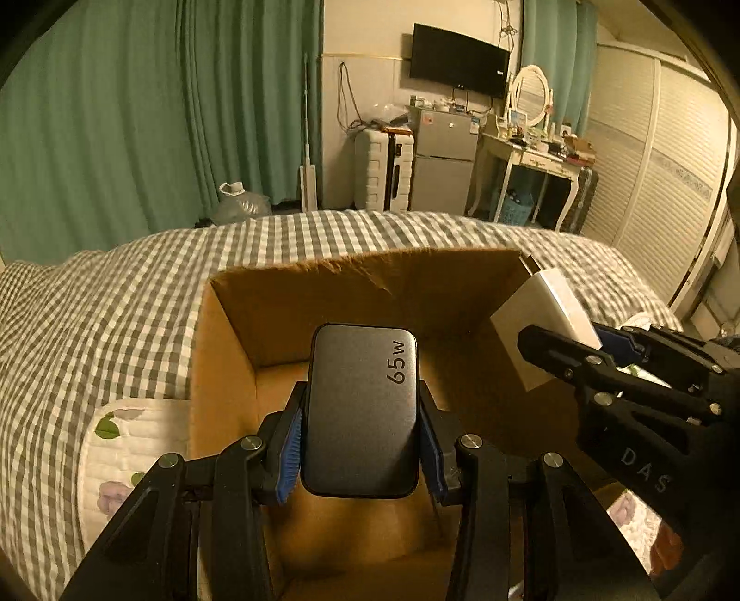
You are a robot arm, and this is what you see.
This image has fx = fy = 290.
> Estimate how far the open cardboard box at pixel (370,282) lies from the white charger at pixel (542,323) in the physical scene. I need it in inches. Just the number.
4.7
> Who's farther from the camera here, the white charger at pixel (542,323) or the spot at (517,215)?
spot at (517,215)
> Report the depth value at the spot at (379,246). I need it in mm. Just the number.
337
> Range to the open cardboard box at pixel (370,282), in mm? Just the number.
176
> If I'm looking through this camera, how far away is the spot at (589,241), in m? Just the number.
0.444
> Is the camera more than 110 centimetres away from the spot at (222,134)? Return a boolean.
true
